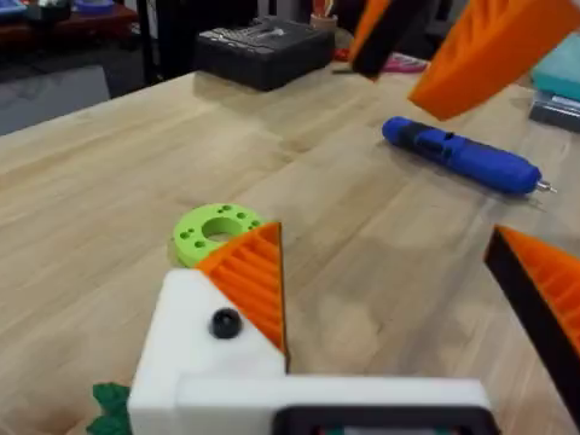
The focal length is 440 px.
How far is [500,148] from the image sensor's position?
0.65 meters

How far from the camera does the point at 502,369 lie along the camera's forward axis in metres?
0.34

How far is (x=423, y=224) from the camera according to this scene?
1.586 ft

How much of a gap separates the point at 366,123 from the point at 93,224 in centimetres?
42.2

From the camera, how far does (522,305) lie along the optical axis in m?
0.15

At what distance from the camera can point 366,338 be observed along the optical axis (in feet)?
1.16

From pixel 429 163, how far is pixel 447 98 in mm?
427

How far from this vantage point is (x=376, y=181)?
545 millimetres

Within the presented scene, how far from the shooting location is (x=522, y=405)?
1.045 ft

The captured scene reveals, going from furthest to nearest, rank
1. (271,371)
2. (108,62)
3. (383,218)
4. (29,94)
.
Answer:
1. (108,62)
2. (29,94)
3. (383,218)
4. (271,371)

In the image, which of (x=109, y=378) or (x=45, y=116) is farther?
(x=45, y=116)

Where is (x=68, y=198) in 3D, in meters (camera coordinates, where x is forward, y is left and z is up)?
(0.470, 0.238, 0.020)

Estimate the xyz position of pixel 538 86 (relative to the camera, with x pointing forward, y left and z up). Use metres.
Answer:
(0.754, -0.420, 0.222)

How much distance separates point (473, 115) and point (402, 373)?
1.773ft

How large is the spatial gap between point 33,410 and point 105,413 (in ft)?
0.18

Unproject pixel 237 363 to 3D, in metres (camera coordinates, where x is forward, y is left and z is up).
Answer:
(0.144, 0.017, -0.048)

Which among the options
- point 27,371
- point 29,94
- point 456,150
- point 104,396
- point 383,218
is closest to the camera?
point 104,396

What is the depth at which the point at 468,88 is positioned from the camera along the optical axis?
17.7 centimetres

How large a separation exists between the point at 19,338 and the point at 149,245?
0.13 metres

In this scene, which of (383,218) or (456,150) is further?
(456,150)

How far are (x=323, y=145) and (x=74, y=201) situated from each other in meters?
0.32

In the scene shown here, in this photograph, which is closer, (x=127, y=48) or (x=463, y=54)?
(x=463, y=54)

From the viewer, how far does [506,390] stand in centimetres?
32.6
